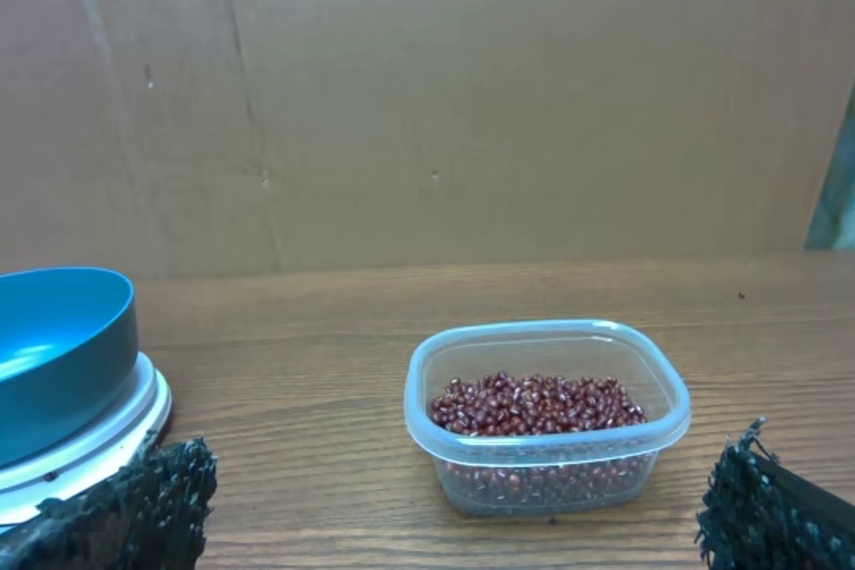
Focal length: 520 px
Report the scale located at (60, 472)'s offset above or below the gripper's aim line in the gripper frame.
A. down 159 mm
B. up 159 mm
A
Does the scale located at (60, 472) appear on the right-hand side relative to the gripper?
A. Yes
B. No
B
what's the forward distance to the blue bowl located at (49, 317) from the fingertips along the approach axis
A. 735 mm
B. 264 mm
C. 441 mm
B
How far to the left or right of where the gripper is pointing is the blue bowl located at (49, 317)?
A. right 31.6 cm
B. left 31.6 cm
B
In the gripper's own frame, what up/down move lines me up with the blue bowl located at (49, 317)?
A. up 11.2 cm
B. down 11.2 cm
B
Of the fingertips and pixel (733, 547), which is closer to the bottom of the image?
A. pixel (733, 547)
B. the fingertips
A
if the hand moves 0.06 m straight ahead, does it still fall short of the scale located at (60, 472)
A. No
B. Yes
B
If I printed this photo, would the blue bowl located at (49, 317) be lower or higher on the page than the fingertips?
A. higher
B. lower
A
